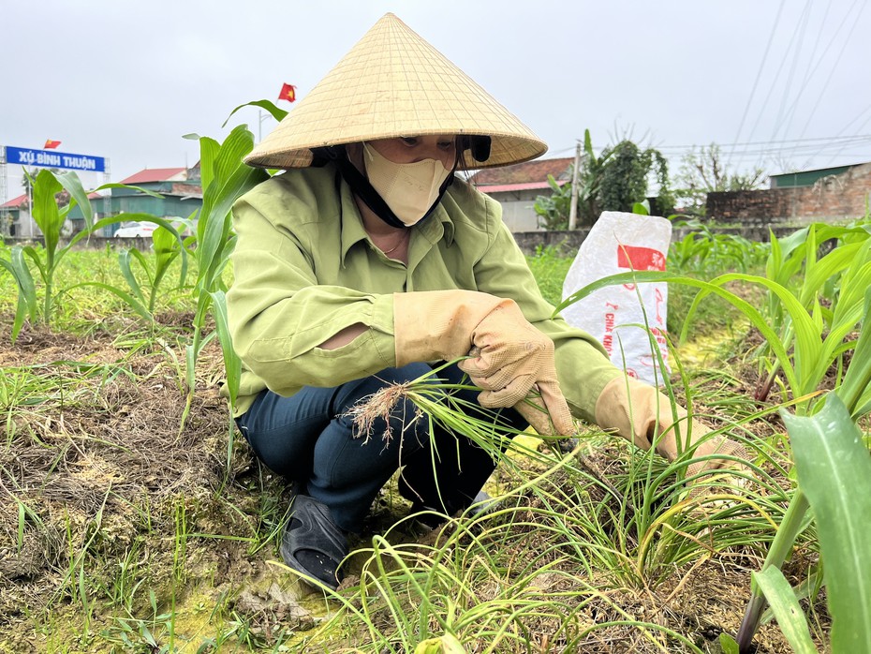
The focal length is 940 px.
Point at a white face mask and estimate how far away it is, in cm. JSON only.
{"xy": [405, 184], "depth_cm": 141.7}
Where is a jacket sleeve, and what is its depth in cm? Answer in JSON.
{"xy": [567, 339], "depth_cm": 145.5}
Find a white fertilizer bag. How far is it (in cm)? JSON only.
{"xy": [626, 299], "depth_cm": 226.0}
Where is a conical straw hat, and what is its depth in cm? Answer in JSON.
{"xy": [393, 103], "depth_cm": 133.8}
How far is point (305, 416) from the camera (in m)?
1.41
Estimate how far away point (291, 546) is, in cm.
142.6
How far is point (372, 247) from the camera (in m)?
1.47
